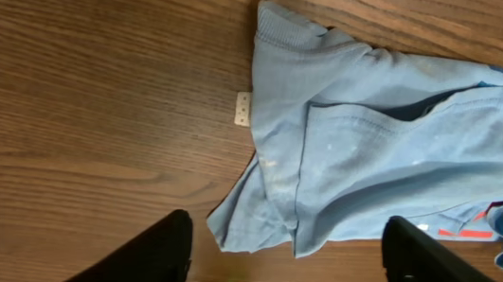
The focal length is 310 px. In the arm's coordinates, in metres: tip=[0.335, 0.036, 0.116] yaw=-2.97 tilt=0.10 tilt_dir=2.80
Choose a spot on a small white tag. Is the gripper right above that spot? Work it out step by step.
Small white tag: at (243, 97)
Spot straight below the gripper: (272, 83)
Error right in the image ≈ -0.020 m
Error up in the image ≈ -0.014 m
Image right, in the arm's axes = (cos(yaw), sin(yaw)) = (cos(-2.97), sin(-2.97)) = (-0.985, -0.171)
Image up, in the arm's axes = (-sin(yaw), cos(yaw)) = (0.171, -0.985)
Move = error right × image right + error up × image up = -0.020 × (-0.985, -0.171) + (-0.014) × (0.171, -0.985) = (0.017, 0.017) m
New position = tip + move = (0.335, 0.036) + (0.017, 0.017) = (0.352, 0.053) m
Length of the move = √(0.017² + 0.017²) = 0.024 m
Lined up (within 0.02 m)? 0.024 ≥ 0.02, so no
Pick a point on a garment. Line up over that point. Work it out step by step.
Garment: at (418, 137)
Spot straight below the gripper: (272, 83)
Error right in the image ≈ 0.103 m
Error up in the image ≈ -0.043 m
Image right, in the arm's axes = (cos(yaw), sin(yaw)) = (cos(-2.97), sin(-2.97)) = (-0.985, -0.171)
Image up, in the arm's axes = (-sin(yaw), cos(yaw)) = (0.171, -0.985)
Move = error right × image right + error up × image up = 0.103 × (-0.985, -0.171) + (-0.043) × (0.171, -0.985) = (-0.109, 0.025) m
New position = tip + move = (0.335, 0.036) + (-0.109, 0.025) = (0.226, 0.061) m
Length of the move = √((-0.109)² + 0.025²) = 0.112 m
Lined up to begin with (within 0.02 m)? 0.112 ≥ 0.02, so no
